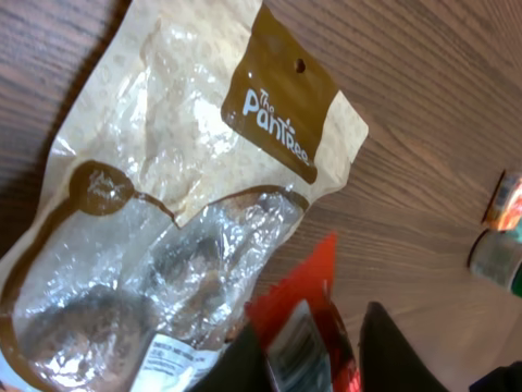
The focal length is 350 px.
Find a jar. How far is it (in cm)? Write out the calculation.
Position in the image: (507, 261)
Edges: (501, 286), (520, 243)
Apparent size = sqrt((520 - 501)^2 + (286 - 243)^2) = 47 px
Actual size ≈ 5.9 cm
Depth = focal length * actual size / apparent size = 350 * 5.9 / 47 = 43.9 cm
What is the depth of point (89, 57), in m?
0.131
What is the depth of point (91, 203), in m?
0.137
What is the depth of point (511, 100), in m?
0.384
